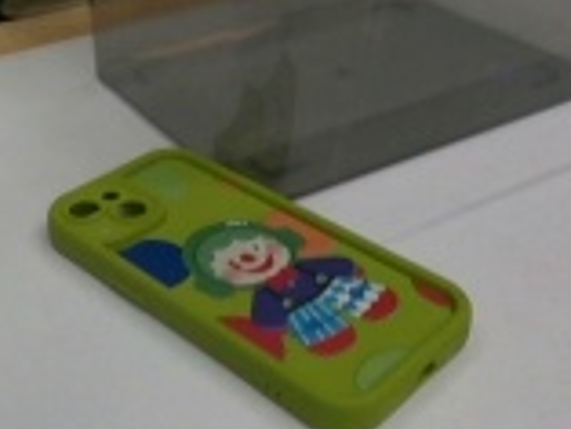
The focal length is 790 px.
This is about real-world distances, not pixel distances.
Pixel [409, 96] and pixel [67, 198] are 15 cm apart.
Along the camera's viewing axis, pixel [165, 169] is 33 cm out.
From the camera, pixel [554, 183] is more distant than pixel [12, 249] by 6 cm.
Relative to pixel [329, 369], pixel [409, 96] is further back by 10 cm.
